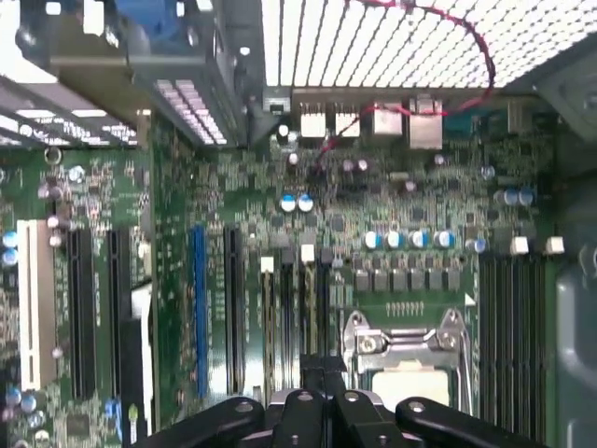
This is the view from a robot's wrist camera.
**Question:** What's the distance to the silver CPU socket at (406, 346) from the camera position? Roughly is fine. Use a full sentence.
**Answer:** The silver CPU socket at (406, 346) lies at roughly 20 centimeters from the camera.

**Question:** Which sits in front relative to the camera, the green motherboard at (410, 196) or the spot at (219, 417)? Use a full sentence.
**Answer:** When the green motherboard at (410, 196) and the spot at (219, 417) are compared by distance to the camera, the closer is the spot at (219, 417).

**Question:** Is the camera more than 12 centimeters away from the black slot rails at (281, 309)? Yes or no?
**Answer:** Yes

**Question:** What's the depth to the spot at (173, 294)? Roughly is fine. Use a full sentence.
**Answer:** The distance from the camera to the spot at (173, 294) is 15 centimeters.

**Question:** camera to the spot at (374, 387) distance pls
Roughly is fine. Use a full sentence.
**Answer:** The camera sees the spot at (374, 387) at a depth of 20 centimeters.

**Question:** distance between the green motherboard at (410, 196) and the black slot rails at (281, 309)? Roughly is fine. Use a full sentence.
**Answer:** The direct distance between the green motherboard at (410, 196) and the black slot rails at (281, 309) works out to 10 centimeters.

